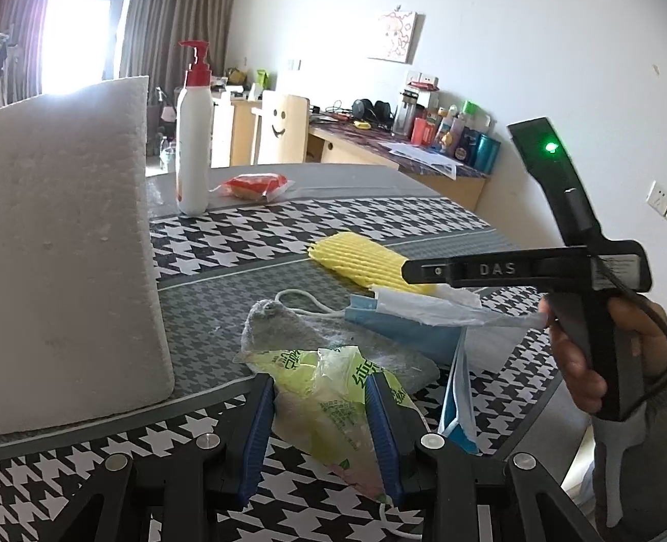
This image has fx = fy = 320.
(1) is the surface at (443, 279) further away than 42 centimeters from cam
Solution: Nope
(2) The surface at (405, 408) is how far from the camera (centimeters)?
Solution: 8.9 centimeters
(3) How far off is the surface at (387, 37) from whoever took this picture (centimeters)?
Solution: 128.1 centimeters
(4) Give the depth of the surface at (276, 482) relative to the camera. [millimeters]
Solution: 129 millimeters
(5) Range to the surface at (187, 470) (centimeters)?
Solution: 5.7 centimeters
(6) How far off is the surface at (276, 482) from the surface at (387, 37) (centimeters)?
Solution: 177.7 centimeters
